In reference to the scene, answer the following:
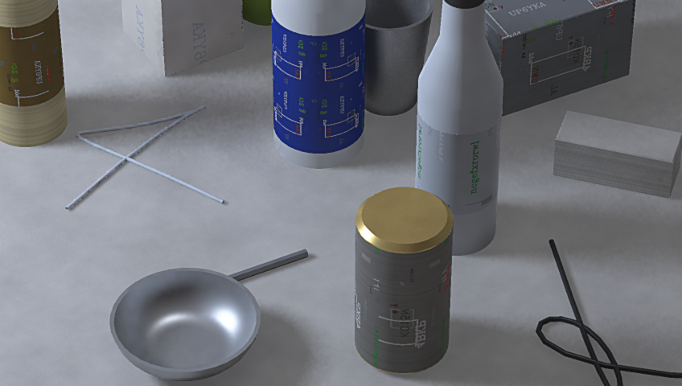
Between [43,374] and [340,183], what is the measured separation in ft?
0.949

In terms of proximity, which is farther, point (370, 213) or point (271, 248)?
point (271, 248)

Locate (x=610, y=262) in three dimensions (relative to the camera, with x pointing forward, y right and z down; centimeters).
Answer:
(196.9, 19.6, 5.1)

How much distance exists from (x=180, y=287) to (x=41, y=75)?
0.218 m

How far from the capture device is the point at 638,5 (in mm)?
2203

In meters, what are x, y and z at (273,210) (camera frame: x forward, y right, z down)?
(2.012, -0.050, 0.013)

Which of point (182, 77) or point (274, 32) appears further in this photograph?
point (182, 77)

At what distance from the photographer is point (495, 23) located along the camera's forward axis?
2.057 m

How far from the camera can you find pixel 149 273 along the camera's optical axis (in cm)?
195.9

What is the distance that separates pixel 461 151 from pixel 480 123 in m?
0.027

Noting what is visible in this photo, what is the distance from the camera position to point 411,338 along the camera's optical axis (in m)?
1.854

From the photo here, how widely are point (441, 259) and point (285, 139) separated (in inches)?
10.27

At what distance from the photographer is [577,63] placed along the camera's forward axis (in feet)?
6.878

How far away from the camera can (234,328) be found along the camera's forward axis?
1904 mm

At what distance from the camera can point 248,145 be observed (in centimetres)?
206.8

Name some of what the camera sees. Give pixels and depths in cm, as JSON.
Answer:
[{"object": "can", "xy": [403, 280], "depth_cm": 181.8}, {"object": "cup", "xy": [395, 53], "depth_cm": 204.6}]

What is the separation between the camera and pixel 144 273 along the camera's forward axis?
195.9 centimetres

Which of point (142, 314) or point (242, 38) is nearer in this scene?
point (142, 314)
